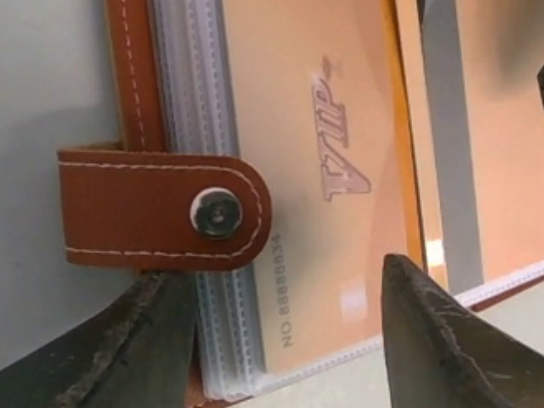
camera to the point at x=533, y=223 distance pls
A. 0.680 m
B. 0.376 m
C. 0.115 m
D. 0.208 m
D
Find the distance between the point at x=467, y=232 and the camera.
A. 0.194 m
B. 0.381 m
A
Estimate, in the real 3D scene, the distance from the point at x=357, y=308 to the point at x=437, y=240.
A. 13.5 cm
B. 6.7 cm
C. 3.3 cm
C
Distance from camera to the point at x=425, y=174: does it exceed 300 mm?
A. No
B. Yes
A
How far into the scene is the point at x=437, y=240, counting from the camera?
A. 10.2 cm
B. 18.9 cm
B
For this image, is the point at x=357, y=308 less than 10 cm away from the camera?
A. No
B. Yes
A
